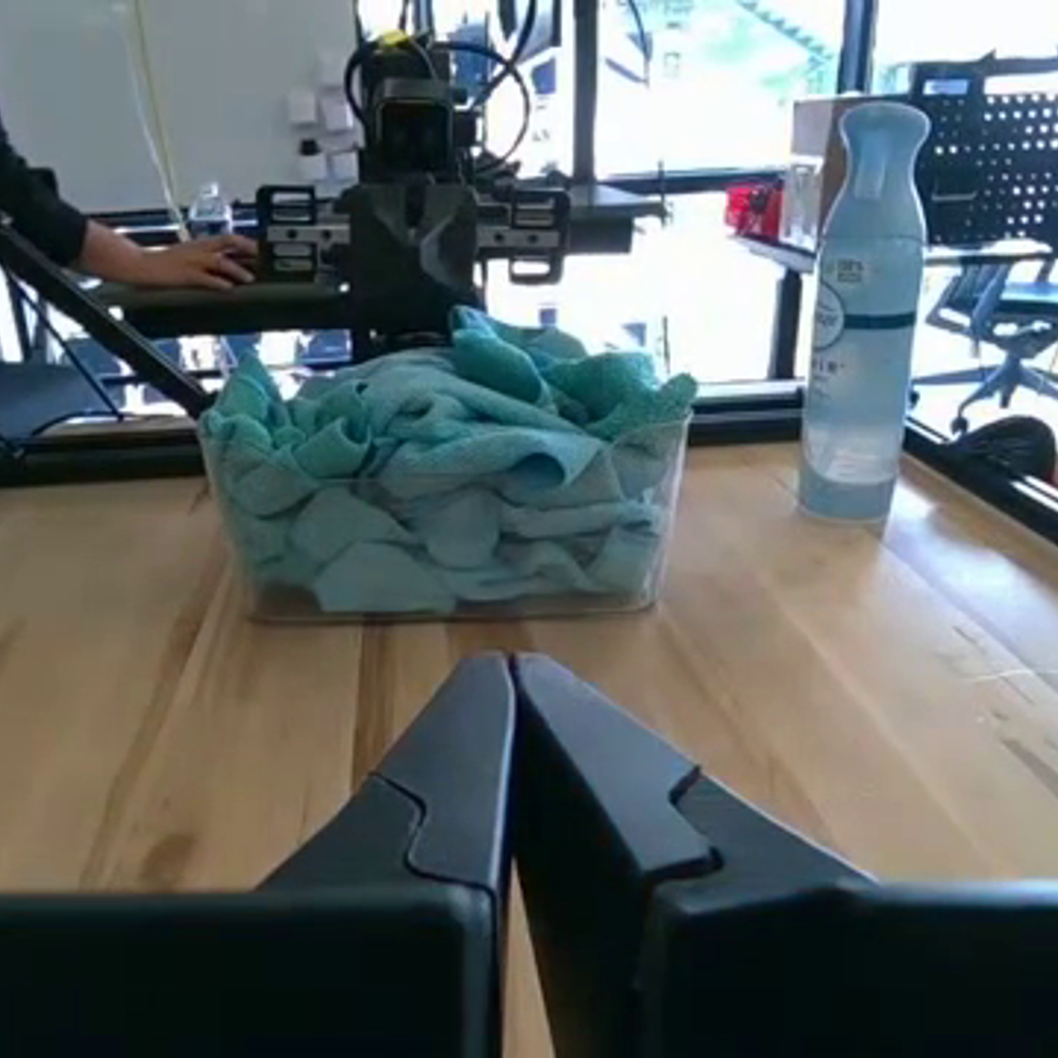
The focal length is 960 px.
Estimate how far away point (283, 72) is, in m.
3.362
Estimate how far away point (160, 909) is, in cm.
3.6
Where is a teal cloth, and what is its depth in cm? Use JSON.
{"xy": [456, 471], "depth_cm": 46.1}
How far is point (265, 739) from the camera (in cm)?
42.0
